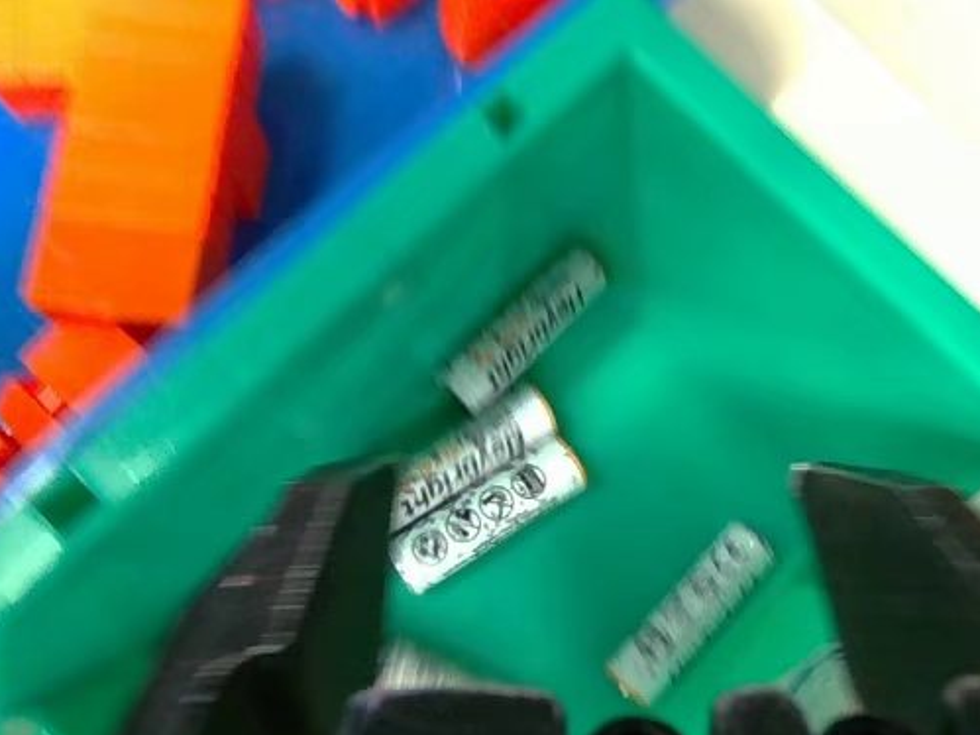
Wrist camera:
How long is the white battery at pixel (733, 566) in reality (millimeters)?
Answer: 51 mm
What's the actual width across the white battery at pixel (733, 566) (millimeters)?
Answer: 14 mm
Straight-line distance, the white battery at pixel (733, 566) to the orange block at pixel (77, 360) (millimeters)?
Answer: 157 mm
